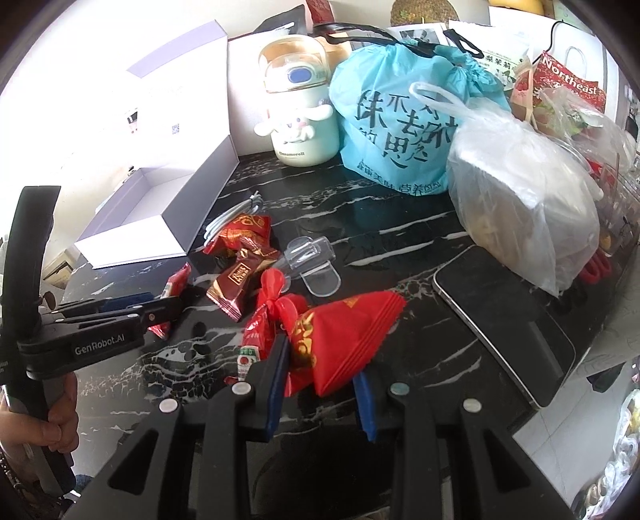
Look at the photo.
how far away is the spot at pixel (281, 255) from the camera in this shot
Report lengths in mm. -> Its depth is about 201 millimetres.
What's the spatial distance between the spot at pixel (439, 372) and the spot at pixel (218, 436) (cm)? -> Straight line: 14.1 centimetres.
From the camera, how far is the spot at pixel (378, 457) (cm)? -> Estimated at 11.6 centimetres.
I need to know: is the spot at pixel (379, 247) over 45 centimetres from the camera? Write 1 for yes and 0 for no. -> 0
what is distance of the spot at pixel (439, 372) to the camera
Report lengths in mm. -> 141 millimetres or so.
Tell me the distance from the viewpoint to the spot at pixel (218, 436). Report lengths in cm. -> It's 5.2 centimetres away.
